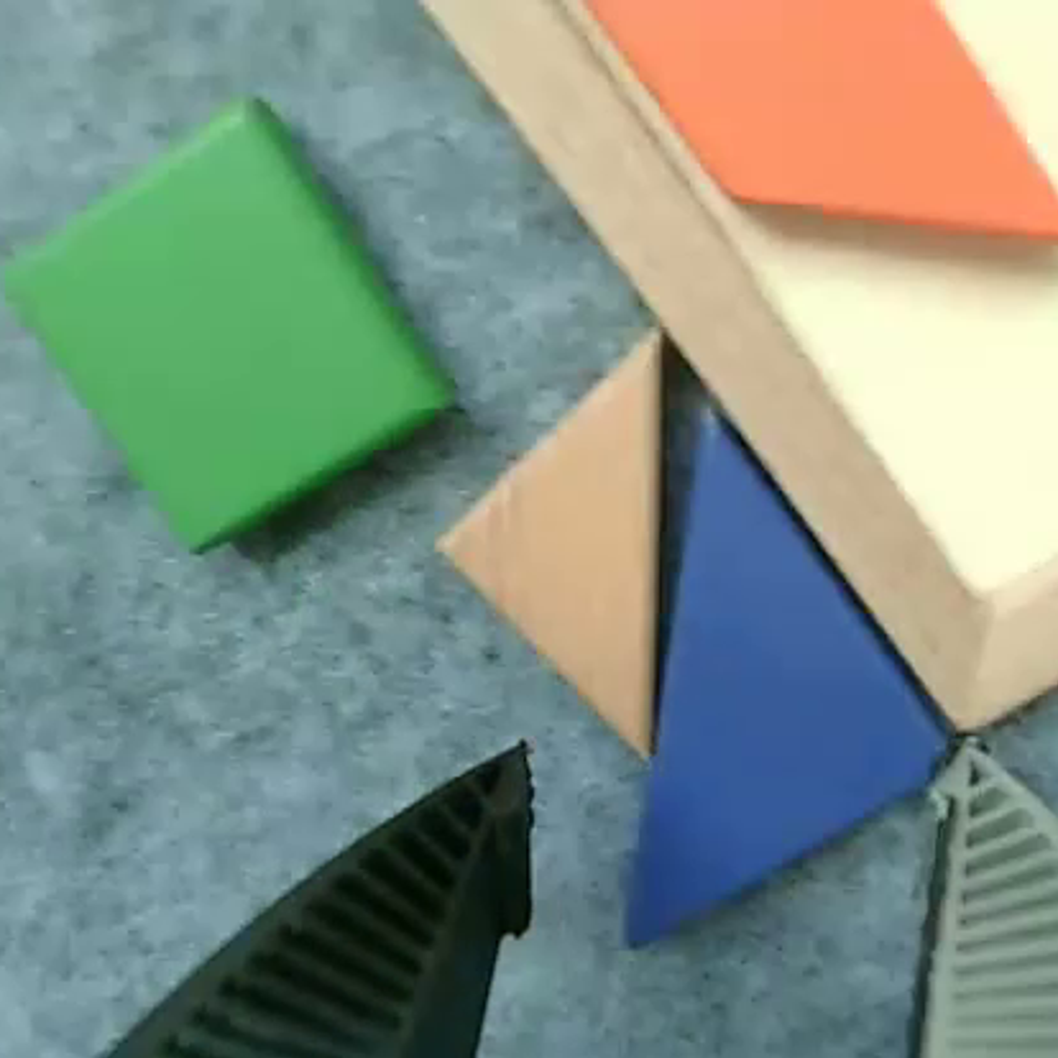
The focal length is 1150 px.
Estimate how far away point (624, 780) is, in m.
0.14
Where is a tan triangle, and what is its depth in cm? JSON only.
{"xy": [578, 543], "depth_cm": 12.6}
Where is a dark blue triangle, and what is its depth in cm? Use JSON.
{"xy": [770, 693], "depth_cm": 12.9}
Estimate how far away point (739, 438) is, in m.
0.12
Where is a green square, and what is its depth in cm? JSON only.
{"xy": [223, 318], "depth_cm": 12.1}
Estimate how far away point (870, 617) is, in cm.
12.9
